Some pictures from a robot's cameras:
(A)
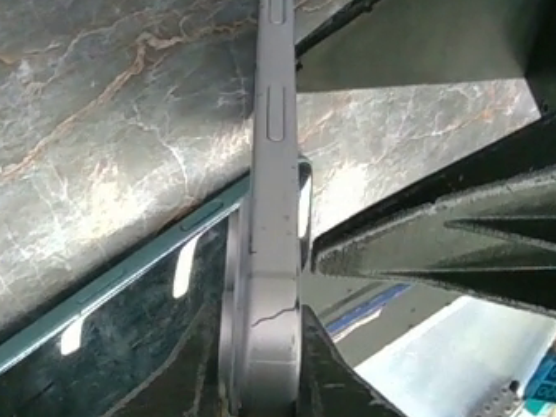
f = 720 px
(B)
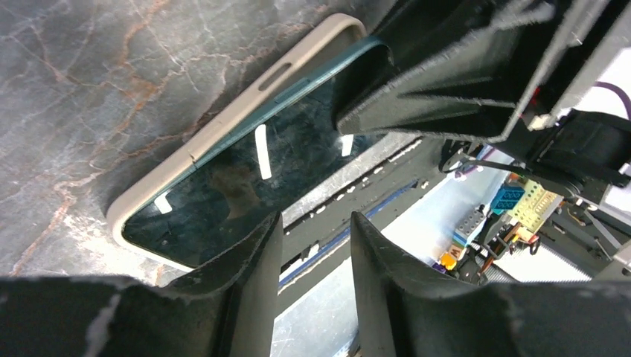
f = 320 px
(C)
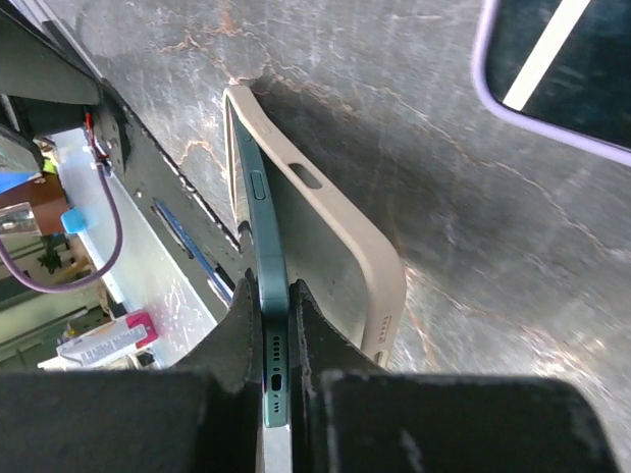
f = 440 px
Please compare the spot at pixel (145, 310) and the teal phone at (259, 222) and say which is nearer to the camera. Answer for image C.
The teal phone at (259, 222)
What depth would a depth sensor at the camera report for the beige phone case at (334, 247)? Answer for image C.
12.9 cm
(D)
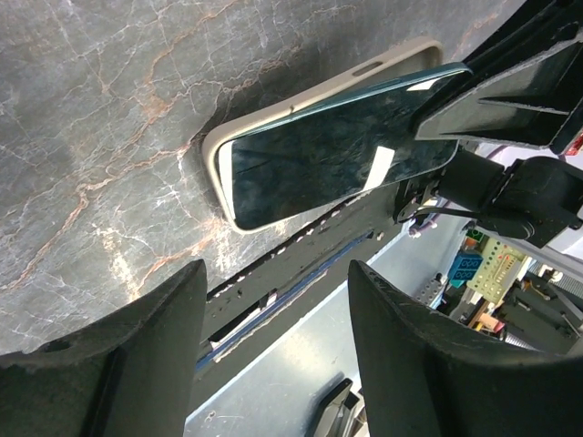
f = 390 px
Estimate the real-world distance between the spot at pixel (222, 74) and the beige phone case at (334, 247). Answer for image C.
14.7 cm
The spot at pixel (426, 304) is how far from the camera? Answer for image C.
18.0 cm
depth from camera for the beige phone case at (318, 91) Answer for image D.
19.6 cm
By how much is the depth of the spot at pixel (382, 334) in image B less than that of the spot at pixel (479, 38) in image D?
32.1 cm
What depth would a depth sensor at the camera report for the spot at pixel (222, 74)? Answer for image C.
23.2 cm
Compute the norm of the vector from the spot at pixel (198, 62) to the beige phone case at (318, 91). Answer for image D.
6.0 cm
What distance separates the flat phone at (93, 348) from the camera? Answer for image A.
22.8 cm
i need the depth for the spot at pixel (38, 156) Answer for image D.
14.1 cm
